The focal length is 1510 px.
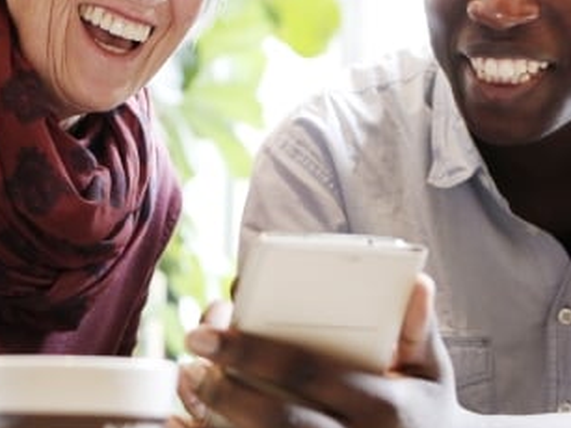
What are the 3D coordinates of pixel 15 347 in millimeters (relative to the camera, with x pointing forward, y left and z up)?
(1464, 261, -128)

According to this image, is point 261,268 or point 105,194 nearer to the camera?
point 261,268

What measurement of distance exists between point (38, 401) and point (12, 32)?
0.90m

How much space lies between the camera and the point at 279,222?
1438 mm

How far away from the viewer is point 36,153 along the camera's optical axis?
1.46 metres

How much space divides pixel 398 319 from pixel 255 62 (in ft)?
6.51

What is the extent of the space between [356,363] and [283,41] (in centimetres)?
187

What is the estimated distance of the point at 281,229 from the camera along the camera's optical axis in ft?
4.68

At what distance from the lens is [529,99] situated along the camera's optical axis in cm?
142

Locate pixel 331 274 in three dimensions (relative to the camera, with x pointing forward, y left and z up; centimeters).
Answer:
(76, -2, -3)

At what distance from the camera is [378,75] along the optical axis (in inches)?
64.6

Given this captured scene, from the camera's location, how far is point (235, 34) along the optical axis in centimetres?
269

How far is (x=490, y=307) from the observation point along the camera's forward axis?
59.0 inches

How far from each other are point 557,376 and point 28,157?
55 centimetres

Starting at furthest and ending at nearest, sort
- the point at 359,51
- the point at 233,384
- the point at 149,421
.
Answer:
the point at 359,51 → the point at 233,384 → the point at 149,421

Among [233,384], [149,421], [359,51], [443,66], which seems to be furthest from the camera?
[359,51]

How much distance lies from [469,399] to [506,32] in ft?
1.19

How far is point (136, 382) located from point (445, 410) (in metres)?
0.27

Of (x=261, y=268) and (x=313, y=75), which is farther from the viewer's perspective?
(x=313, y=75)

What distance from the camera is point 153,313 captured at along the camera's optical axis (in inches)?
119

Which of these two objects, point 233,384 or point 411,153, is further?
point 411,153

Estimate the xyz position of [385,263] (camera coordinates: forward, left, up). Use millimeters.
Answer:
(751, -50, -24)

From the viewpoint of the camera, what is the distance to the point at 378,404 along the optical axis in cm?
85
